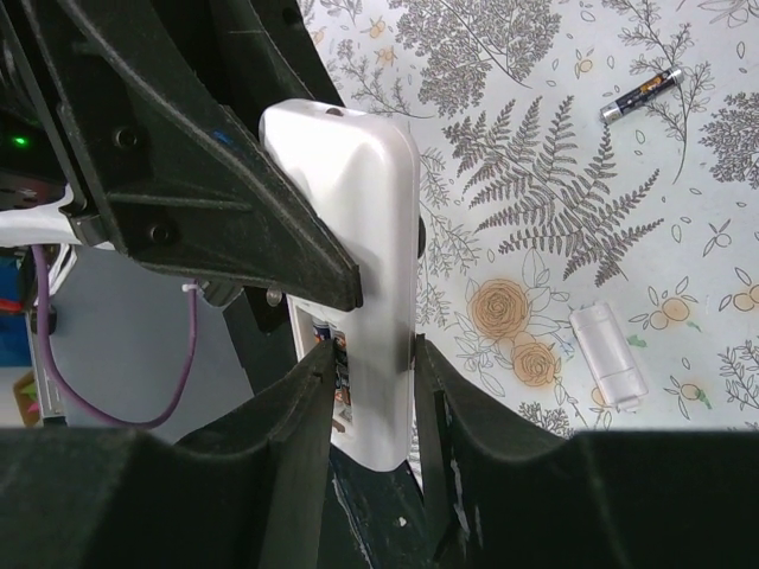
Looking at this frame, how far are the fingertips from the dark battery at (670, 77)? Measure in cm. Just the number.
23.1
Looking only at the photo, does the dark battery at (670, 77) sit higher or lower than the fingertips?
higher
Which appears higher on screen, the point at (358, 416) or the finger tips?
the finger tips
